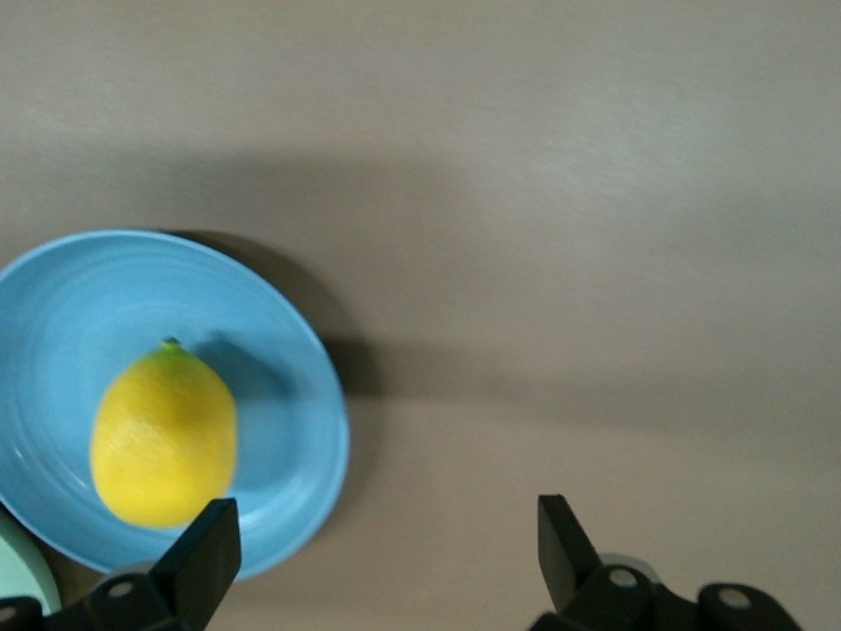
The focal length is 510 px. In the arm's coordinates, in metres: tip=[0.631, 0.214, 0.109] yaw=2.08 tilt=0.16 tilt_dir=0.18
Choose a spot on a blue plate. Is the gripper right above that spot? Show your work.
Blue plate: pixel (270, 347)
Where the gripper would land: (411, 375)
Offset right in the image ≈ -0.071 m
Offset up in the image ≈ 0.018 m
Image right, in the arm's axes = (cos(yaw), sin(yaw)) = (cos(2.08), sin(2.08)) = (-0.487, 0.873)
Image up, in the arm's axes = (-sin(yaw), cos(yaw)) = (-0.873, -0.487)
Move = offset right × image right + offset up × image up = -0.071 × (-0.487, 0.873) + 0.018 × (-0.873, -0.487) = (0.019, -0.071) m
Goal = tip + move = (0.631, 0.214) + (0.019, -0.071) = (0.650, 0.143) m
Distance to move = √(0.019² + (-0.071)²) = 0.073 m
Lined up (within 0.02 m)? 0.073 ≥ 0.02, so no
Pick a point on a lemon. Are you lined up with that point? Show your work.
Lemon: pixel (164, 438)
Where the gripper would land: (411, 375)
Offset right in the image ≈ -0.104 m
Offset up in the image ≈ -0.007 m
Image right, in the arm's axes = (cos(yaw), sin(yaw)) = (cos(2.08), sin(2.08)) = (-0.487, 0.873)
Image up, in the arm's axes = (-sin(yaw), cos(yaw)) = (-0.873, -0.487)
Move = offset right × image right + offset up × image up = -0.104 × (-0.487, 0.873) + (-0.007) × (-0.873, -0.487) = (0.057, -0.087) m
Goal = tip + move = (0.631, 0.214) + (0.057, -0.087) = (0.688, 0.127) m
Distance to move = √(0.057² + (-0.087)²) = 0.104 m
Lined up (within 0.02 m)? 0.104 ≥ 0.02, so no
